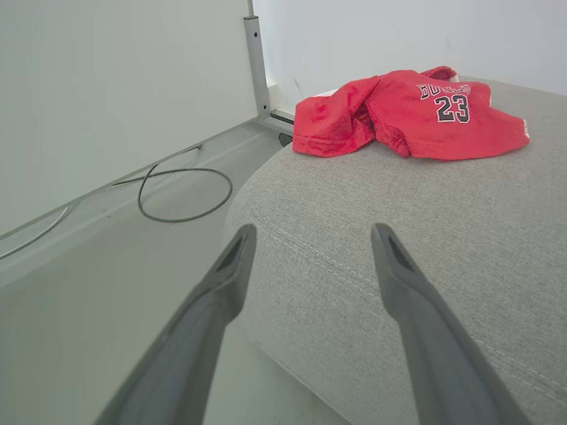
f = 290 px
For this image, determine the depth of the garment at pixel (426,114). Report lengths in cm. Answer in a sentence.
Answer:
Looking through the camera, the garment at pixel (426,114) is about 28.0 centimeters away.
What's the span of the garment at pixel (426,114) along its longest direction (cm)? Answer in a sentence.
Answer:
Tip to tip, the garment at pixel (426,114) measures about 21.9 centimeters.
